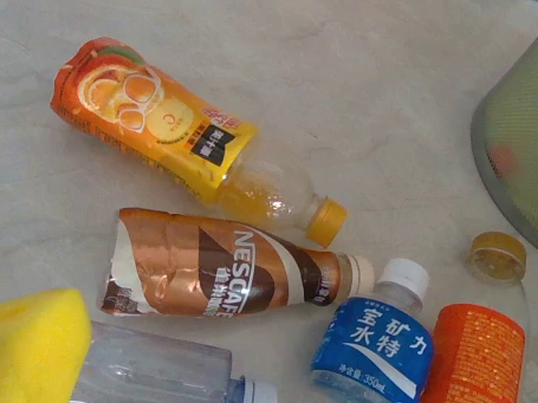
In this shot, the vertical image direction of the orange juice bottle at pixel (157, 118) with respect to the orange-labelled bottle at pixel (477, 355) is up.
To reach the horizontal middle of the picture, the orange juice bottle at pixel (157, 118) must slide right.
direction to move the orange-labelled bottle at pixel (477, 355) to reach the brown coffee bottle at pixel (222, 266), left or right: left
